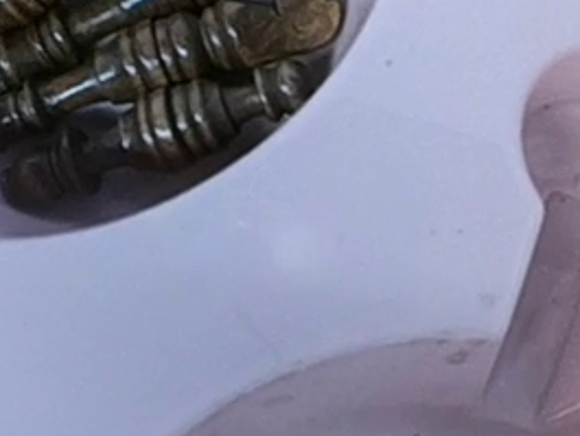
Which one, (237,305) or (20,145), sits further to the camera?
(20,145)

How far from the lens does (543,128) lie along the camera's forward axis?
0.114 metres

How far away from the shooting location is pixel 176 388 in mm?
101

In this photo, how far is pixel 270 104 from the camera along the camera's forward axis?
0.144m

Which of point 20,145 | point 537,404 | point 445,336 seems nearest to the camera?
point 445,336

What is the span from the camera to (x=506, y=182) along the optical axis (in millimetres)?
105

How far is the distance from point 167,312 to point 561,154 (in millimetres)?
67

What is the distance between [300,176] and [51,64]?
2.98 inches

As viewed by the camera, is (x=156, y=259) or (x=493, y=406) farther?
(x=493, y=406)

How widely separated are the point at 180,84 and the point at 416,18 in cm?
5.4

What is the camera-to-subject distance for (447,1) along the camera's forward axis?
0.369 ft

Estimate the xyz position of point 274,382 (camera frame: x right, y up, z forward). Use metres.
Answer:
(-0.002, -0.023, 0.101)

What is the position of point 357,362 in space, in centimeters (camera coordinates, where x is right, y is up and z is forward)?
(1.0, -2.1, 10.5)

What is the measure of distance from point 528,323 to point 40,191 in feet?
0.330

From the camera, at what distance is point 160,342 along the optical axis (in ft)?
0.337

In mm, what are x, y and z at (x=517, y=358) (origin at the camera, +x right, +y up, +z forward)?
(40, -25, 126)

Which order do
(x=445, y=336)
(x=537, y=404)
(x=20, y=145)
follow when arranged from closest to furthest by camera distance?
(x=445, y=336)
(x=537, y=404)
(x=20, y=145)

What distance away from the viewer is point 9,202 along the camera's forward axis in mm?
153

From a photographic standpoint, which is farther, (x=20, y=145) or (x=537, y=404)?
(x=20, y=145)

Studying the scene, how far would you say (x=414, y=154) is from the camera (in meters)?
0.107

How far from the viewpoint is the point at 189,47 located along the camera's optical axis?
0.147 metres

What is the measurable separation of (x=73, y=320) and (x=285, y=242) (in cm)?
3.3

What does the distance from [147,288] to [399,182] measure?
3.9 cm
